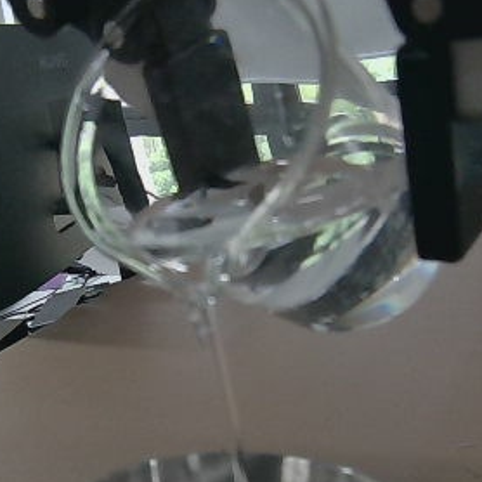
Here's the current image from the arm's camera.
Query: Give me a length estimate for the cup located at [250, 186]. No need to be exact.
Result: Approximately 75 mm
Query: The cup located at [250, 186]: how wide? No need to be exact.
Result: Approximately 49 mm
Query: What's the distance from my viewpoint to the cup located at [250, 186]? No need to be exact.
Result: Approximately 127 mm
